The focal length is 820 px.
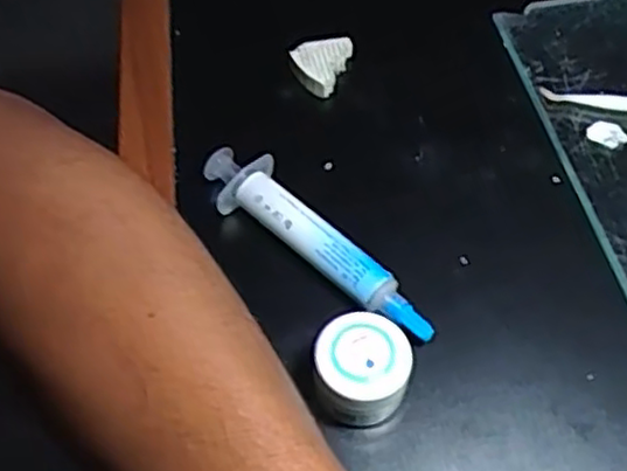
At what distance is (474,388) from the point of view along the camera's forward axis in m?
0.302

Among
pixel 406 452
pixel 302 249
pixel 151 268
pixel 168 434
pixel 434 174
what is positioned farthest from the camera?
pixel 434 174

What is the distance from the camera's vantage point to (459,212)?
1.110 feet

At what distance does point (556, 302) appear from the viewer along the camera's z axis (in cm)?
32.1

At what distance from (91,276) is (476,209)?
0.548 feet

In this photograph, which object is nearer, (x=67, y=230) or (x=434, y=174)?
(x=67, y=230)

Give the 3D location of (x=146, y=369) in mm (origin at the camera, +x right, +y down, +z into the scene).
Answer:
(-46, 37, 224)

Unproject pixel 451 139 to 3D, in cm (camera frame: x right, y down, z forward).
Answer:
(6.1, -4.2, 36.3)

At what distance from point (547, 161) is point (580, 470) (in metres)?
0.131

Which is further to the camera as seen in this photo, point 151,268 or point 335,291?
point 335,291

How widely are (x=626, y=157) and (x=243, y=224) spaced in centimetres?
16.8

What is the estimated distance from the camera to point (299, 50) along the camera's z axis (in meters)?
0.379

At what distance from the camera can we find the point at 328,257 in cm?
31.3

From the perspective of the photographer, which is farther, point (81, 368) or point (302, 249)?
point (302, 249)

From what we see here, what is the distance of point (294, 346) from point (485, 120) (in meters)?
0.138

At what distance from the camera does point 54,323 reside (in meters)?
0.242

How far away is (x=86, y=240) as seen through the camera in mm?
249

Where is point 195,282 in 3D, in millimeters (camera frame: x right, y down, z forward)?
(-35, 14, 242)

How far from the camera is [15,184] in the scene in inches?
10.08

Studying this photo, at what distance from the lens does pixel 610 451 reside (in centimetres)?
28.9

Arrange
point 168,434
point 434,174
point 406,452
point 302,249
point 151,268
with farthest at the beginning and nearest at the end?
1. point 434,174
2. point 302,249
3. point 406,452
4. point 151,268
5. point 168,434
